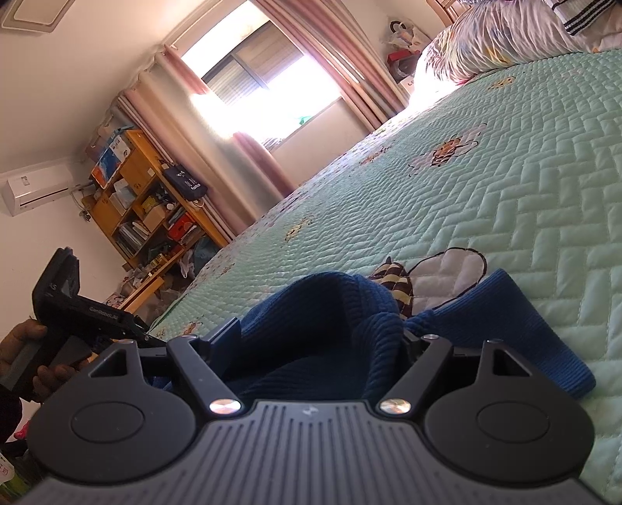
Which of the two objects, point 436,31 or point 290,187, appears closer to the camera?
point 436,31

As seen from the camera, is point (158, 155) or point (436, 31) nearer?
point (436, 31)

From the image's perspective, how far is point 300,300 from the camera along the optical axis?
0.140m

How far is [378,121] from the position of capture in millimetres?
2283

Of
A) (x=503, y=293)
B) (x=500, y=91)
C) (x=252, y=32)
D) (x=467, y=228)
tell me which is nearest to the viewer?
(x=503, y=293)

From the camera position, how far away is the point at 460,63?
73.8 cm

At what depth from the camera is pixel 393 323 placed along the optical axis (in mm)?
113

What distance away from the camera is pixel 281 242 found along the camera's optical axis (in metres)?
0.632

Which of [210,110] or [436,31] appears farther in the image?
[210,110]

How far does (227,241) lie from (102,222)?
140.6cm

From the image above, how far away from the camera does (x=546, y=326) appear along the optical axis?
82 millimetres

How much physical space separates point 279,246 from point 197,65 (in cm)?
307.0

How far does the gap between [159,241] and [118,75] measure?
173.8cm

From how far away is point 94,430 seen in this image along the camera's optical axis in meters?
0.039

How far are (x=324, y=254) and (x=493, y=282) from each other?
258mm

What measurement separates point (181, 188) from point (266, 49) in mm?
1894

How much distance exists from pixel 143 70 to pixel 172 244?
6.080 ft

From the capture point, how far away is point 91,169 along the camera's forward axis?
99.02 inches

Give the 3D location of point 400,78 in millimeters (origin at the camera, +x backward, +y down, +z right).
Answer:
(-1972, -1411, 716)

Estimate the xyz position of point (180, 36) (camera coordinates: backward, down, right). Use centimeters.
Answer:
(-203.2, -211.3, -128.3)

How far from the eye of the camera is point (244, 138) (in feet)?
7.971

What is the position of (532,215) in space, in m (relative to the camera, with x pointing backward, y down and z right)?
(-0.135, -0.022, 0.131)

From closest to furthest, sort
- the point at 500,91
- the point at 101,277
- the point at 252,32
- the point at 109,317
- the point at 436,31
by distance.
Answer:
the point at 109,317 → the point at 500,91 → the point at 436,31 → the point at 101,277 → the point at 252,32
